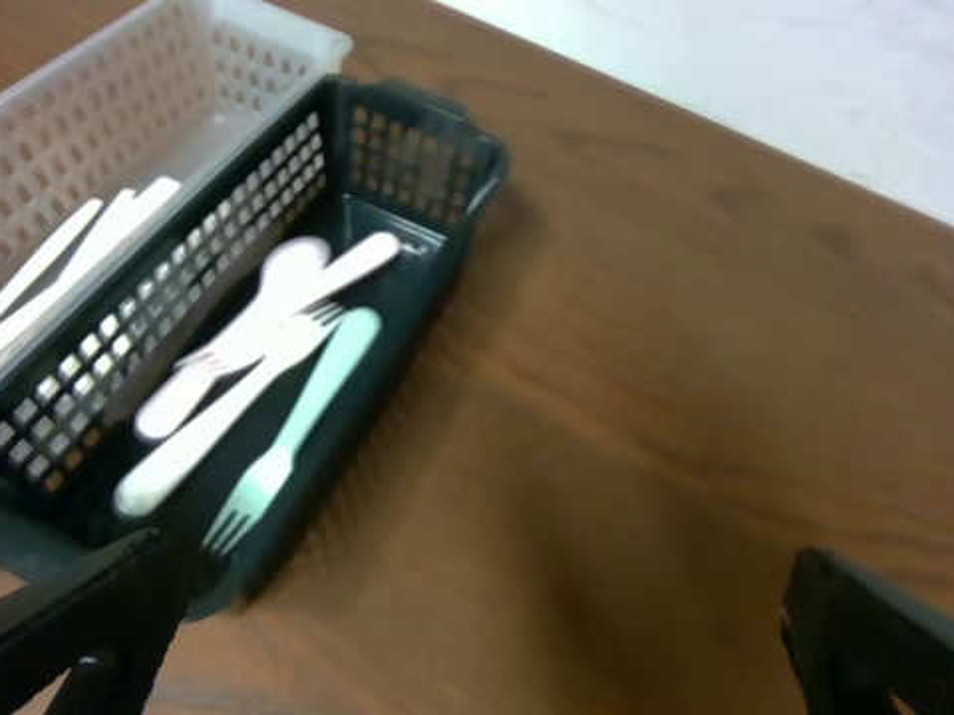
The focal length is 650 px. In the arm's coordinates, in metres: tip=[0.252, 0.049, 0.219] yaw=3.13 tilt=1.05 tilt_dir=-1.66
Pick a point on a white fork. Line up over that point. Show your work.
White fork: at (163, 467)
Spot straight below the gripper: below the picture
Gap right in the picture ≈ -0.132 m
Gap up in the picture ≈ 0.111 m
Picture right, in the arm's axes = (cos(yaw), sin(yaw)) = (cos(3.13), sin(3.13)) = (-1.000, 0.012)
Picture up, in the arm's axes = (-sin(yaw), cos(yaw)) = (-0.012, -1.000)
Move = gap right × picture right + gap up × picture up = -0.132 × (-1.000, 0.012) + 0.111 × (-0.012, -1.000) = (0.131, -0.113) m
Goal = tip + move = (0.252, 0.049) + (0.131, -0.113) = (0.383, -0.064) m
Distance to move = √(0.131² + (-0.113)²) = 0.173 m
Lined up before the move (within 0.02 m)? 0.173 ≥ 0.02, so no
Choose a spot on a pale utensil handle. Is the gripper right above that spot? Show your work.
Pale utensil handle: at (346, 336)
Spot straight below the gripper: below the picture
Gap right in the picture ≈ -0.052 m
Gap up in the picture ≈ 0.196 m
Picture right, in the arm's axes = (cos(yaw), sin(yaw)) = (cos(3.13), sin(3.13)) = (-1.000, 0.012)
Picture up, in the arm's axes = (-sin(yaw), cos(yaw)) = (-0.012, -1.000)
Move = gap right × picture right + gap up × picture up = -0.052 × (-1.000, 0.012) + 0.196 × (-0.012, -1.000) = (0.050, -0.197) m
Goal = tip + move = (0.252, 0.049) + (0.050, -0.197) = (0.302, -0.148) m
Distance to move = √(0.050² + (-0.197)²) = 0.203 m
Lined up (within 0.02 m)? 0.203 ≥ 0.02, so no
